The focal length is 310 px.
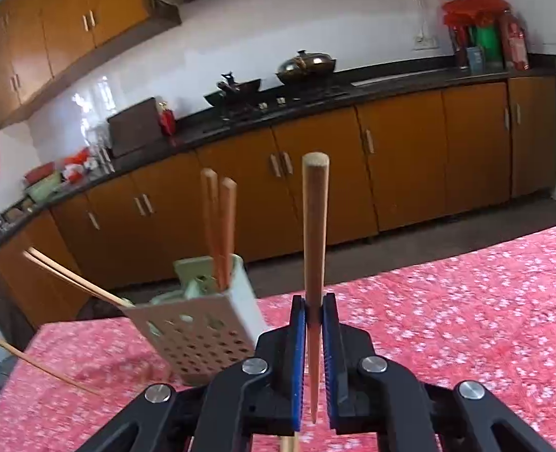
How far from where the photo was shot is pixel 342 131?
130.3 centimetres

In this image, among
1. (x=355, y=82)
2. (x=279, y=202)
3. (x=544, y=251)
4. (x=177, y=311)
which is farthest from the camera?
(x=355, y=82)

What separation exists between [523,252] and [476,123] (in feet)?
3.76

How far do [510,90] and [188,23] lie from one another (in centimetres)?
183.9

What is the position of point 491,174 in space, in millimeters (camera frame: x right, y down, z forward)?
(1070, -264, 1313)

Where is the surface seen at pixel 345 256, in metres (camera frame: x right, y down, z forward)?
(0.337, 0.154, 1.539)

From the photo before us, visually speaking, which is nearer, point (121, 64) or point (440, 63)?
point (440, 63)

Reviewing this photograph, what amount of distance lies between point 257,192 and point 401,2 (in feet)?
4.66

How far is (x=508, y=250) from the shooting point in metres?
0.37

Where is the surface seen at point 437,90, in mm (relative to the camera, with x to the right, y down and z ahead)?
(688, -602, 1164)

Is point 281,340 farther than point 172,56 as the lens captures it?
No

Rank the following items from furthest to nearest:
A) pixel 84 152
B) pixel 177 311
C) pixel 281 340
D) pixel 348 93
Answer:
pixel 84 152, pixel 348 93, pixel 177 311, pixel 281 340

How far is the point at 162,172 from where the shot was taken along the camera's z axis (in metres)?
1.45

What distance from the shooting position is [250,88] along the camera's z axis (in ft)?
4.76

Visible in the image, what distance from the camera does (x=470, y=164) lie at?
1.30m

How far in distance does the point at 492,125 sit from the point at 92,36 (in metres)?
2.17

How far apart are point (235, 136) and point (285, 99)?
34.6 centimetres

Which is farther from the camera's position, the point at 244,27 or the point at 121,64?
the point at 121,64

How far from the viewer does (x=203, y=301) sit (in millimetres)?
263

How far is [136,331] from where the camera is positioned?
46.3 cm

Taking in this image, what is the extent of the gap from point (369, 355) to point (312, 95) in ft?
4.97

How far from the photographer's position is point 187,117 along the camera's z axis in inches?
73.14

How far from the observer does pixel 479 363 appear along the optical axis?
0.25 metres
